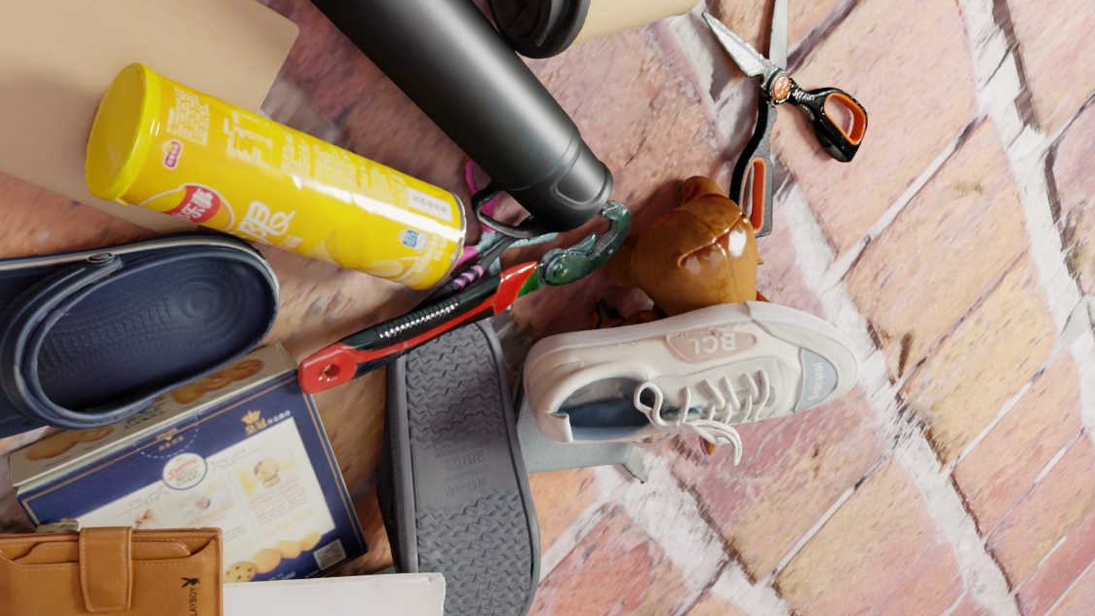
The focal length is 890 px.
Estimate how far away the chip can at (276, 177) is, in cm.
51.6
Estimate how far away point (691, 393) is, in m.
0.580
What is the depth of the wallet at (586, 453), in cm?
72.0
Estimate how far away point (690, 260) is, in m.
0.647
